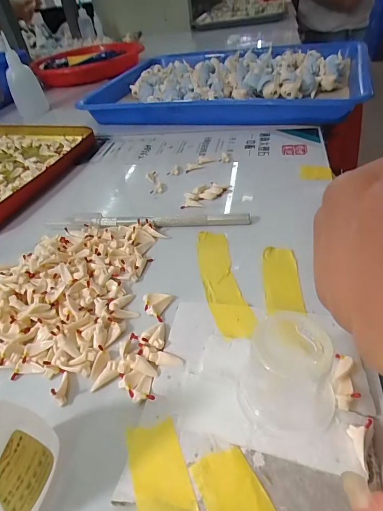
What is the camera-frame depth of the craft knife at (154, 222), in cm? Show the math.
Edges: (52, 222), (251, 219)
Actual span parallel to the image plane ≈ 14.7 cm
Span in the image = sqrt((251 - 52)^2 + (222 - 219)^2) = 199 px
Focal length ≈ 340 px
Depth = focal length * actual span / span in the image = 340 * 14.7 / 199 = 25.1 cm
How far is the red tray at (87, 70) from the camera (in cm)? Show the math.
Edges: (32, 70), (143, 50)
Actual span parallel to the image plane ≈ 22.4 cm
Span in the image = sqrt((143 - 32)^2 + (70 - 50)^2) = 113 px
Depth = focal length * actual span / span in the image = 340 * 22.4 / 113 = 67.4 cm
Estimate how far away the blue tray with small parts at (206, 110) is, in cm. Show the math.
Edges: (77, 105), (373, 86)
Actual span parallel to the image plane ≈ 39.6 cm
Span in the image = sqrt((373 - 77)^2 + (105 - 86)^2) = 297 px
Depth = focal length * actual span / span in the image = 340 * 39.6 / 297 = 45.3 cm
